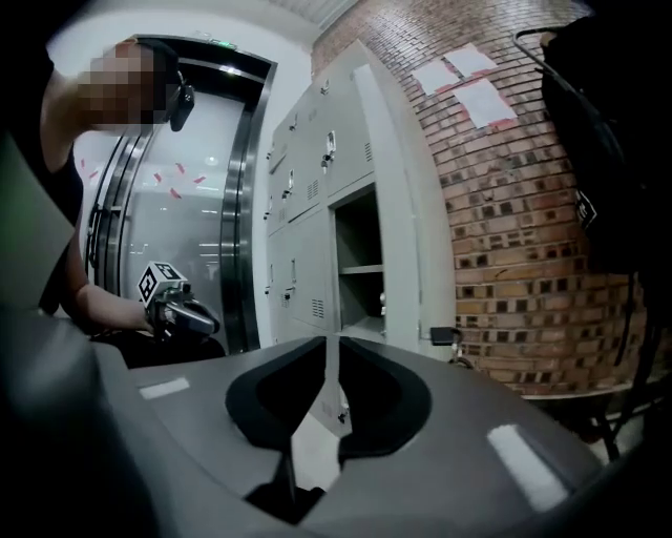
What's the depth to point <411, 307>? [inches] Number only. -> 12.2
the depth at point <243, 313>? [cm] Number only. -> 94.1
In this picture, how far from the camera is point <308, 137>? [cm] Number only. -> 64.2
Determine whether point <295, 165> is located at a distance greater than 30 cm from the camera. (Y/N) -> Y
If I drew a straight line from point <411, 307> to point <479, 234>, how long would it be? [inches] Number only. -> 16.9
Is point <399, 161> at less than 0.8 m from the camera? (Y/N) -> Y
